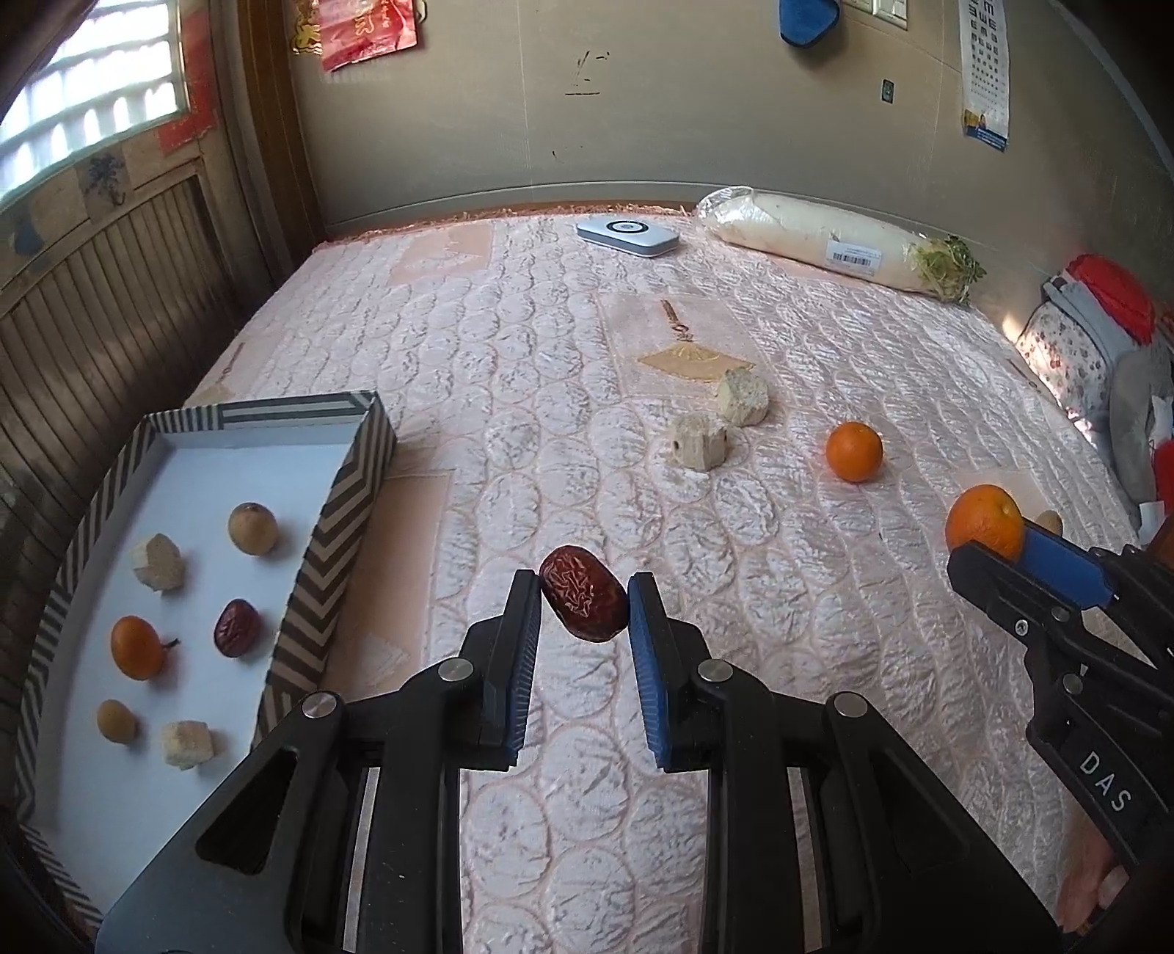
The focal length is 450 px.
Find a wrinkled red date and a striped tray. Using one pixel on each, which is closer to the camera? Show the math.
Wrinkled red date: at (580, 588), depth ≈ 11.5 cm
Striped tray: at (328, 561), depth ≈ 16.1 cm
Compare the depths: 11.5 < 16.1
Closer to the camera: wrinkled red date
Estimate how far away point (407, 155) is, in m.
0.552
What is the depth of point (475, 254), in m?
0.402
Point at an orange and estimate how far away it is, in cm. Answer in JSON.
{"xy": [853, 448], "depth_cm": 19.8}
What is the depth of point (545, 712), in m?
0.145
